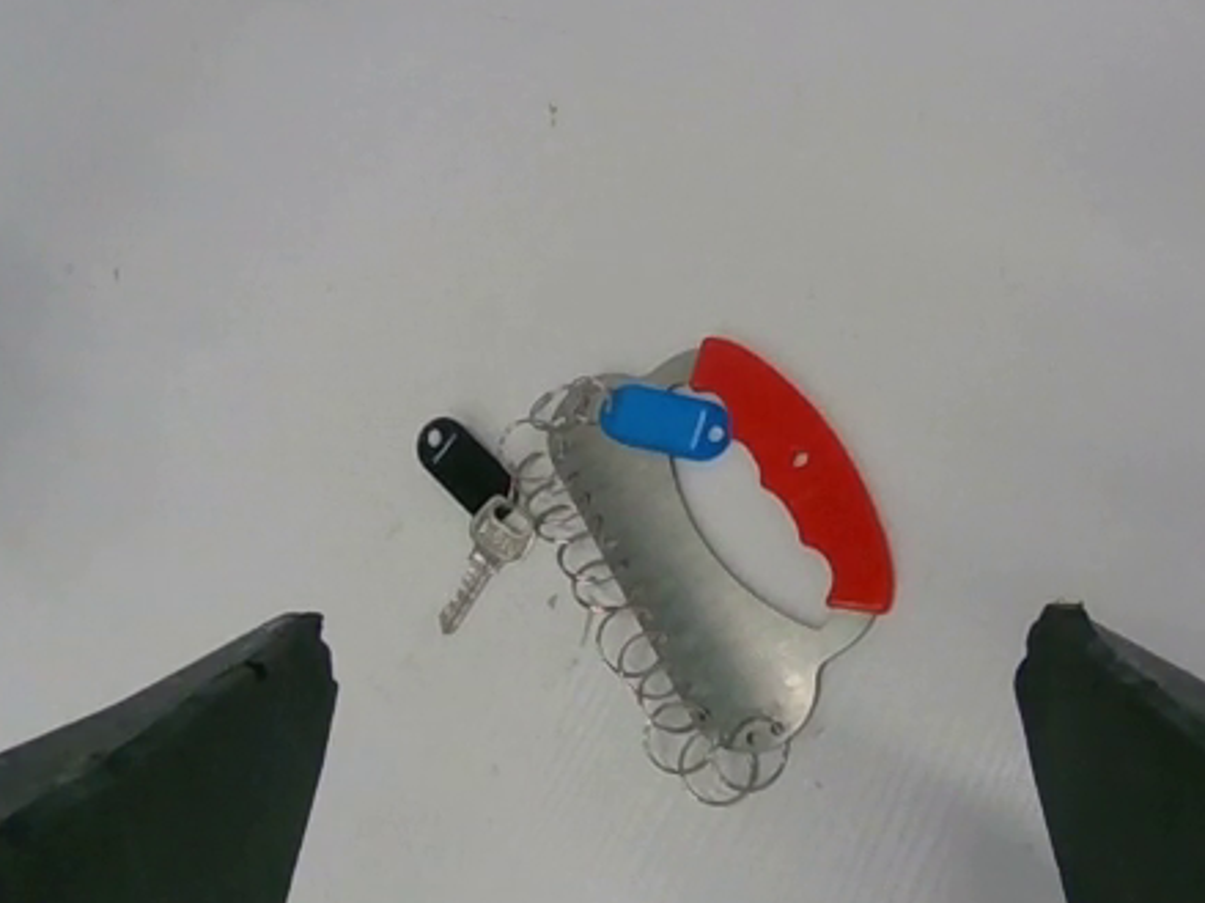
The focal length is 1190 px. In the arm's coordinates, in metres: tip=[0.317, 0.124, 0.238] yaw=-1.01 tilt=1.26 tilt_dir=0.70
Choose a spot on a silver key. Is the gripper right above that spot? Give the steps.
Silver key: pixel (500, 531)
Where the gripper would land: (982, 797)
Error right in the image ~ -0.164 m
Error up in the image ~ 0.102 m
Image right, in the arm's axes = (cos(yaw), sin(yaw)) = (cos(-1.01), sin(-1.01)) = (0.532, -0.847)
Image up, in the arm's axes = (-sin(yaw), cos(yaw)) = (0.847, 0.532)
Move = error right * image right + error up * image up = -0.164 * (0.532, -0.847) + 0.102 * (0.847, 0.532) = (-0.001, 0.193) m
Target = tip + move = (0.317, 0.124) + (-0.001, 0.193) = (0.316, 0.317) m
Length of the move = sqrt((-0.001)**2 + 0.193**2) = 0.193 m
Lined up (within 0.02 m)? 0.193 >= 0.02, so no
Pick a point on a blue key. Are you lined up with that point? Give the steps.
Blue key: pixel (662, 421)
Where the gripper would land: (982, 797)
Error right in the image ~ -0.098 m
Error up in the image ~ 0.132 m
Image right, in the arm's axes = (cos(yaw), sin(yaw)) = (cos(-1.01), sin(-1.01)) = (0.532, -0.847)
Image up, in the arm's axes = (-sin(yaw), cos(yaw)) = (0.847, 0.532)
Move = error right * image right + error up * image up = -0.098 * (0.532, -0.847) + 0.132 * (0.847, 0.532) = (0.060, 0.153) m
Target = tip + move = (0.317, 0.124) + (0.060, 0.153) = (0.377, 0.277) m
Length of the move = sqrt(0.060**2 + 0.153**2) = 0.164 m
Lined up (within 0.02 m)? 0.164 >= 0.02, so no
